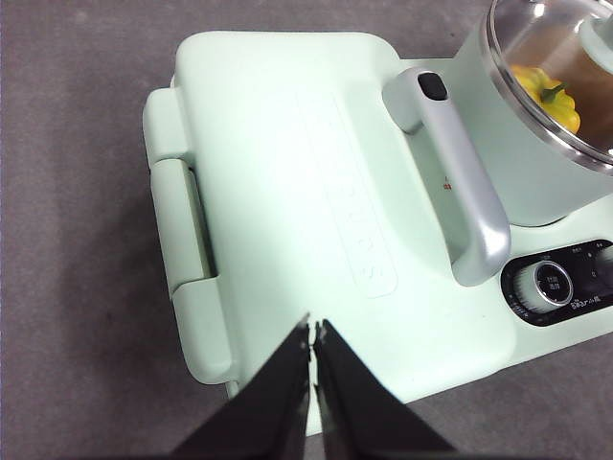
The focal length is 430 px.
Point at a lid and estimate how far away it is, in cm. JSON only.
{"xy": [560, 86], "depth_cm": 33.4}
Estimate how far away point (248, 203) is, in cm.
24.6
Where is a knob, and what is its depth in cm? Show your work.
Position in the image: (543, 285)
Opposite edges: (518, 297), (569, 276)
Size in the image = √((569 − 518)² + (297 − 276)²) = 55 px
True size ≈ 4.0 cm
Depth = focal length × true size ÷ size in the image = 430 × 4.0 ÷ 55 = 31.3 cm
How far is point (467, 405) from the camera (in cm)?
32.9
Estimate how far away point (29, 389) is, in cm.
25.9
